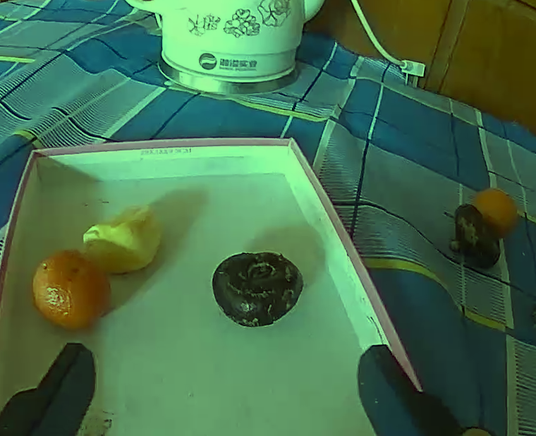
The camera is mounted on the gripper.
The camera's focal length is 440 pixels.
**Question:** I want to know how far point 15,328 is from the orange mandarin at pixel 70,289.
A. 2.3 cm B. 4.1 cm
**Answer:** B.

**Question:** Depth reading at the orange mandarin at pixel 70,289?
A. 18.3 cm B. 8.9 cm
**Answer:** A.

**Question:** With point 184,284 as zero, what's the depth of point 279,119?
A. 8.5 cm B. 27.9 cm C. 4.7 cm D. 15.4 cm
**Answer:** D.

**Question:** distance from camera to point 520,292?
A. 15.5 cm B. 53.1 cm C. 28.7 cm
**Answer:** C.

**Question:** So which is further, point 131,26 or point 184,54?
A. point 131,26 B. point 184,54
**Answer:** A.

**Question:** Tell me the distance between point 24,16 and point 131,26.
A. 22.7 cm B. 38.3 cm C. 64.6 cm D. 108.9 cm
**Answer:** A.

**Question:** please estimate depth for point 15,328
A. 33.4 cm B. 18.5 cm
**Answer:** B.

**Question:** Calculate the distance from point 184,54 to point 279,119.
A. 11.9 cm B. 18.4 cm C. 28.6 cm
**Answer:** A.

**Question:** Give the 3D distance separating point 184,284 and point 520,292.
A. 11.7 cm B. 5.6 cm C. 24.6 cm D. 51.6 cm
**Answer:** C.

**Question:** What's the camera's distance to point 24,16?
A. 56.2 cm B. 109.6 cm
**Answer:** A.

